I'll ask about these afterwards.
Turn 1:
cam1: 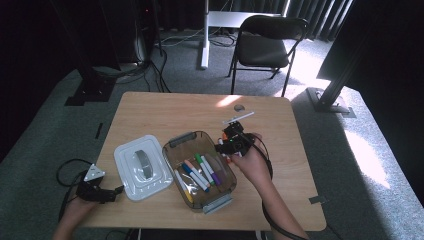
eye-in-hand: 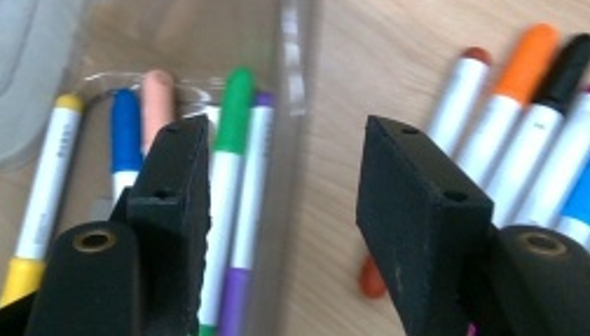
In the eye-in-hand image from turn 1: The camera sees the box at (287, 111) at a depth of 5.6 inches.
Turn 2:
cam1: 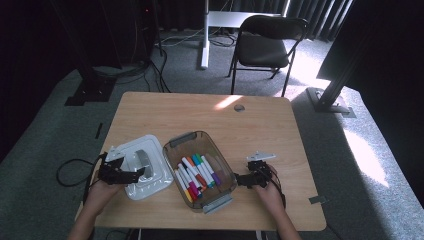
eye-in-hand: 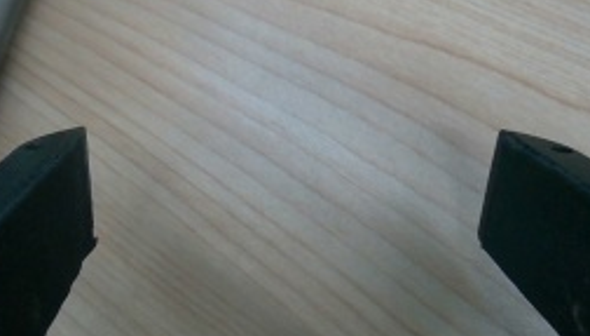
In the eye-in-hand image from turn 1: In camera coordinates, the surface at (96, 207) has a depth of 10.5 inches.
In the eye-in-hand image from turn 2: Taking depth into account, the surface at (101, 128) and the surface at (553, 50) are 4.7 inches apart.
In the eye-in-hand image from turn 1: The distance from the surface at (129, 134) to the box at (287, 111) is 5.5 inches.
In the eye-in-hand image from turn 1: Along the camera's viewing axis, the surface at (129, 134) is 10.0 inches out.
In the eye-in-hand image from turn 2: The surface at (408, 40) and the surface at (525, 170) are 2.5 inches apart.
